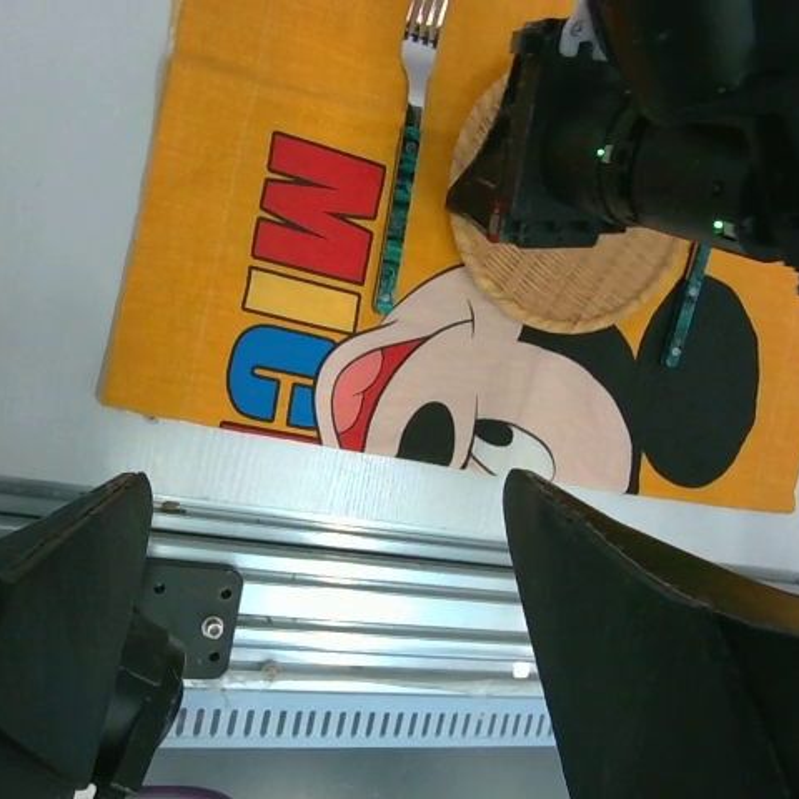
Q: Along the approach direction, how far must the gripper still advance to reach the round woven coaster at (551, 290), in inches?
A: 10.1 inches from the fingertips.
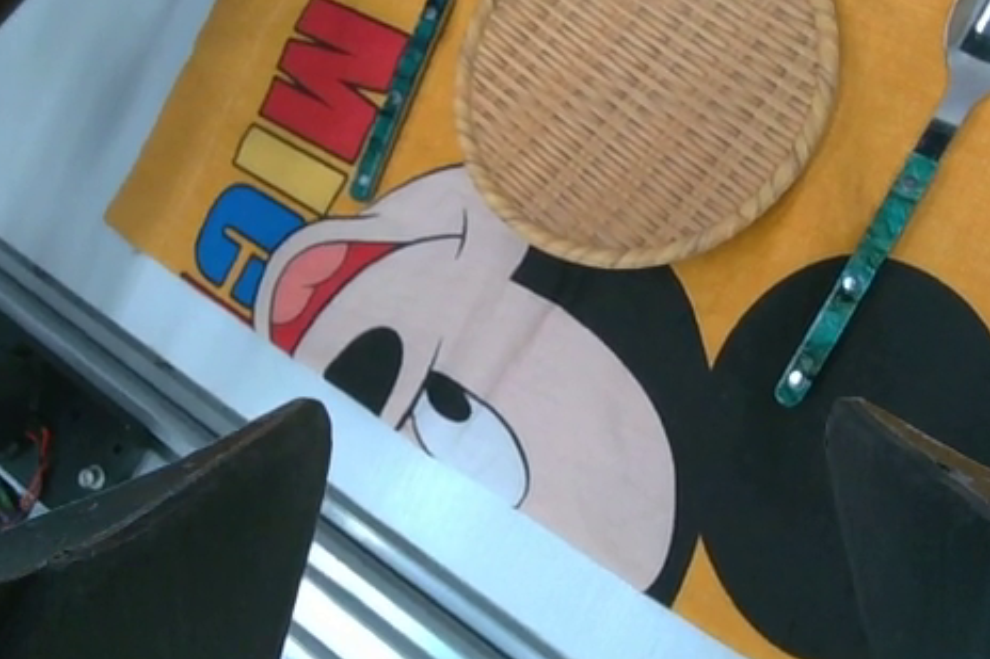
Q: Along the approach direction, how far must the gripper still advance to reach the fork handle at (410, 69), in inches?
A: 11.5 inches from the fingertips.
